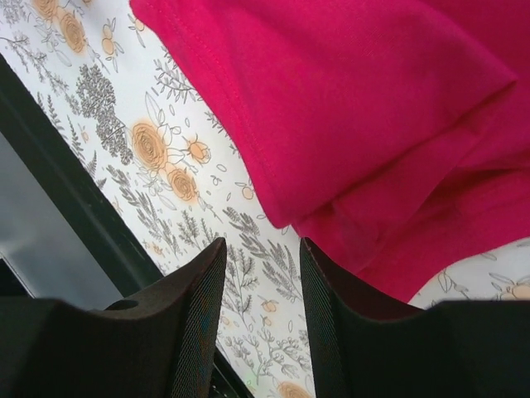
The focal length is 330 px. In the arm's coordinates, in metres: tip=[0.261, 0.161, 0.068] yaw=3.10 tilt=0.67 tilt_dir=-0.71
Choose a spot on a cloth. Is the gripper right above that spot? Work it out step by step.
Cloth: at (402, 173)
Spot straight below the gripper: (294, 215)
Gap right in the image ≈ 0.049 m
Gap up in the image ≈ 0.035 m
Image right, in the arm's axes = (cos(yaw), sin(yaw)) = (cos(3.10), sin(3.10)) = (-0.999, 0.042)
Image up, in the arm's axes = (-sin(yaw), cos(yaw)) = (-0.042, -0.999)
Move = gap right × image right + gap up × image up = 0.049 × (-0.999, 0.042) + 0.035 × (-0.042, -0.999) = (-0.050, -0.033) m
Goal = tip + move = (0.261, 0.161) + (-0.050, -0.033) = (0.211, 0.128) m
Distance to move = √((-0.050)² + (-0.033)²) = 0.060 m
Lined up (within 0.02 m)? 0.060 ≥ 0.02, so no
